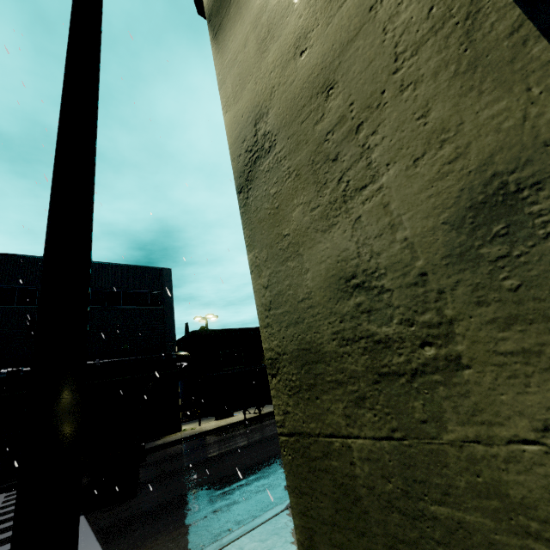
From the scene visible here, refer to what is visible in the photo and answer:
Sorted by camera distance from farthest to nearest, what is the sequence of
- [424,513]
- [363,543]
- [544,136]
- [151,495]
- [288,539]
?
[151,495]
[288,539]
[363,543]
[424,513]
[544,136]

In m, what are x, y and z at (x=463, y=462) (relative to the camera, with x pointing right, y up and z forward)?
(0.34, -0.34, 0.49)

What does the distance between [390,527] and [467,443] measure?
269 millimetres

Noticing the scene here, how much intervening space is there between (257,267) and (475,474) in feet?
2.58

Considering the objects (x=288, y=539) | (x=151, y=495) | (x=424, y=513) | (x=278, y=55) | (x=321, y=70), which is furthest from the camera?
(x=151, y=495)

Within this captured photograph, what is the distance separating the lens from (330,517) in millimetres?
698

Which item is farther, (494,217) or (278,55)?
(278,55)

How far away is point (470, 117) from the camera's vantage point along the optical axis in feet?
1.72

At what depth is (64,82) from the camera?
1622mm

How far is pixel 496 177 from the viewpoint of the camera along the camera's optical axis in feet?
1.59

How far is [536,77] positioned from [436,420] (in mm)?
623

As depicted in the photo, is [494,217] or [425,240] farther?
[425,240]

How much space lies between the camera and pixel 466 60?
0.54 m

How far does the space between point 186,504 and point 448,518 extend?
1004 centimetres

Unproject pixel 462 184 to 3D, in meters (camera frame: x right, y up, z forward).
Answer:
(0.36, 0.17, 0.53)

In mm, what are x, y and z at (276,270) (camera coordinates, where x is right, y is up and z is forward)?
(4, 16, 942)

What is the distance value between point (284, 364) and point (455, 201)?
0.64 metres

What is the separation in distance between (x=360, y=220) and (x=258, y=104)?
2.45 ft

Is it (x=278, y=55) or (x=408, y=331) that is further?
(x=278, y=55)

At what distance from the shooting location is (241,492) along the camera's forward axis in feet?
26.1

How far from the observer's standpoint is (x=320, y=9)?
870 mm

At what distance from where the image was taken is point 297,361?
83 centimetres

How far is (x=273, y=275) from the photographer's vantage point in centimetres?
95
